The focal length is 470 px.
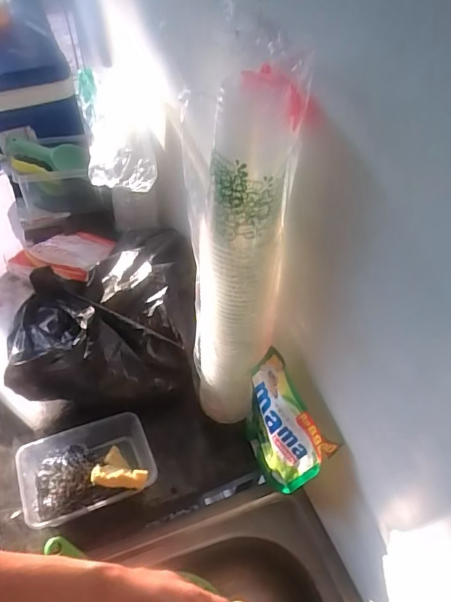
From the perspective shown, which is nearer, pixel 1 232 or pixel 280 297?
pixel 280 297

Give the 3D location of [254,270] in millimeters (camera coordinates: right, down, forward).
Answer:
(32, -33, 506)

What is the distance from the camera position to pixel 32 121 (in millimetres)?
1022

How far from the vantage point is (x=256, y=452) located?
27.73 inches

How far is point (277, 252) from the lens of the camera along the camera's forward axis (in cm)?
50.5

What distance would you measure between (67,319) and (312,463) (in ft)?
1.372

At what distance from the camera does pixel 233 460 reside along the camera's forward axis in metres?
0.698

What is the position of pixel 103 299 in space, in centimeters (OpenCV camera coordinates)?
(-19.8, -0.2, 75.7)

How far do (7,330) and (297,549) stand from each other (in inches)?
22.13

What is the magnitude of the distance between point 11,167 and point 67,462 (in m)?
0.624

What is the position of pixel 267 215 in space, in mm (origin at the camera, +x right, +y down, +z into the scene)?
(42, -85, 460)

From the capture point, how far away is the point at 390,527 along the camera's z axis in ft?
1.594

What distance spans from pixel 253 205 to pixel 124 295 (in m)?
0.373

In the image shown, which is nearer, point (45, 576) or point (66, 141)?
point (45, 576)

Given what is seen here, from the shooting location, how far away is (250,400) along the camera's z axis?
68.7 cm

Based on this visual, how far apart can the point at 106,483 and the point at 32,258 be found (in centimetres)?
44.1

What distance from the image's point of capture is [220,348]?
0.608 m

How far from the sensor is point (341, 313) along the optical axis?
1.616ft

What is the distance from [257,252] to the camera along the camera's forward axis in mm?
491

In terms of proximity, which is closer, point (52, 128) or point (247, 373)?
point (247, 373)

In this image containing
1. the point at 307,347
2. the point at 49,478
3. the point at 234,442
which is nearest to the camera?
the point at 307,347

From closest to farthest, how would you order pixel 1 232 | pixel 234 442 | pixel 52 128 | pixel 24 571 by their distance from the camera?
1. pixel 24 571
2. pixel 234 442
3. pixel 1 232
4. pixel 52 128

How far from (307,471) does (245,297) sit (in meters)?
0.223
